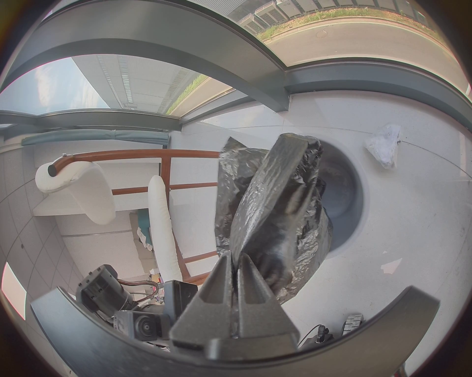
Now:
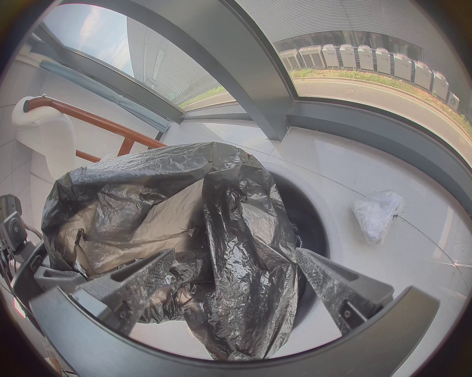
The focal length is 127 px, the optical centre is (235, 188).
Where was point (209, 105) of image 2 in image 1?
[203, 102]
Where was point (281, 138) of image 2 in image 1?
[287, 108]
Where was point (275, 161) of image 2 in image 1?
[290, 129]
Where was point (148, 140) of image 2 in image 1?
[182, 151]
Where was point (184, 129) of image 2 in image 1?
[187, 133]
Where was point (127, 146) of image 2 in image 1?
[167, 164]
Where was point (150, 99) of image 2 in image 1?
[143, 121]
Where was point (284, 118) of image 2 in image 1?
[283, 90]
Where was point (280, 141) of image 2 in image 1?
[287, 111]
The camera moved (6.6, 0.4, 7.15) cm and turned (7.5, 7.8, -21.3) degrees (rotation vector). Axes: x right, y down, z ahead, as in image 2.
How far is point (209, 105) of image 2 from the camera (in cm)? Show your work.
Same point in image 1: (203, 102)
Lens distortion: too large to triangulate
Depth by eye ≈ 81.0 cm
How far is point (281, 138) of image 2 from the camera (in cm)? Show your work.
Same point in image 1: (287, 108)
Lens distortion: too large to triangulate
Depth by eye ≈ 40.9 cm
